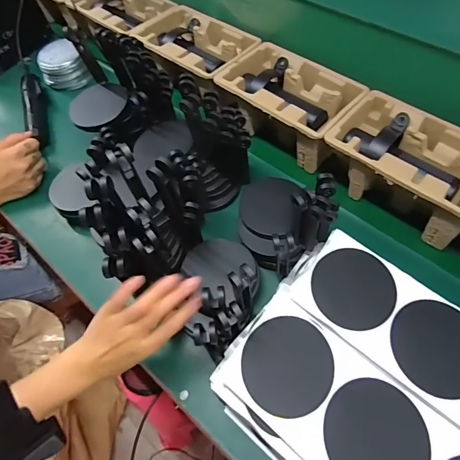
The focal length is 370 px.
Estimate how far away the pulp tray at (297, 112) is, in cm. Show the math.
Edge pixels: (213, 79), (331, 150)
Real size ≈ 24.2 cm
Size in pixels = sqrt((331 - 213)^2 + (150 - 79)^2) = 138 px
Distance from the camera = focal length * real size / size in pixels = 370 * 24.2 / 138 = 64.9 cm
